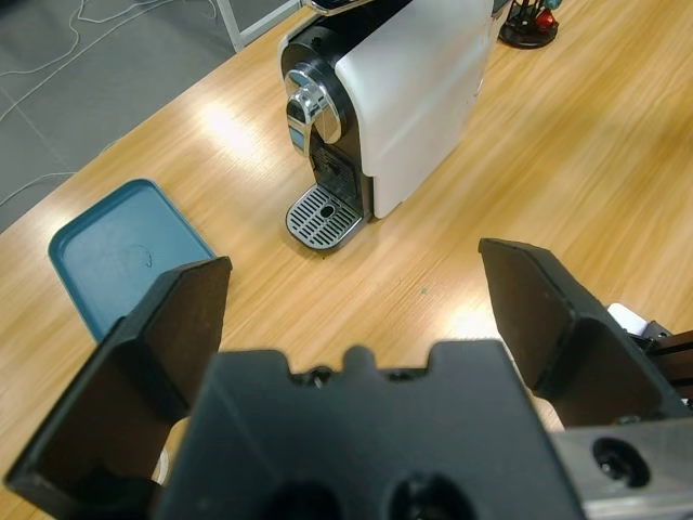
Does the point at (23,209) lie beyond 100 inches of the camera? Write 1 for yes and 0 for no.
0
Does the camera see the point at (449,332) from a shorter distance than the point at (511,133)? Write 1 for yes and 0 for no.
1
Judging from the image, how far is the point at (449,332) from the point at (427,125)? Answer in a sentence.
In the real scene, the point at (449,332) and the point at (427,125) are separated by 9.0 inches, point to point.
